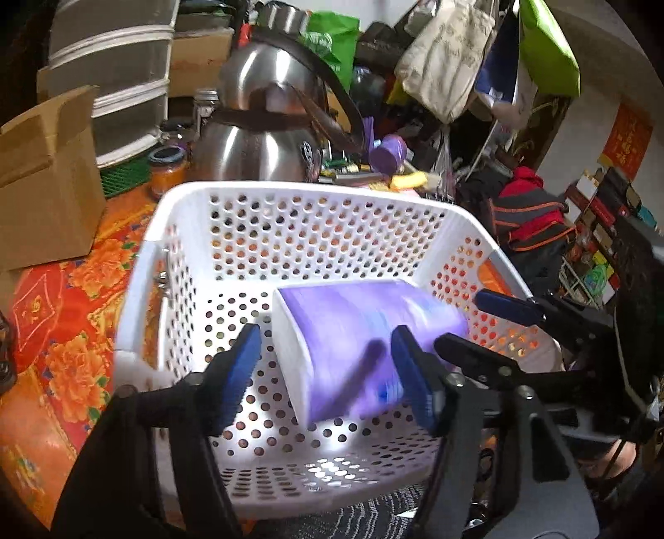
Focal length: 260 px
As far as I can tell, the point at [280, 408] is 18 centimetres from the camera.
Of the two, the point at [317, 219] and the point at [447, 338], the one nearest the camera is the point at [447, 338].
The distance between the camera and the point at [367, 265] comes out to 29 centimetres.
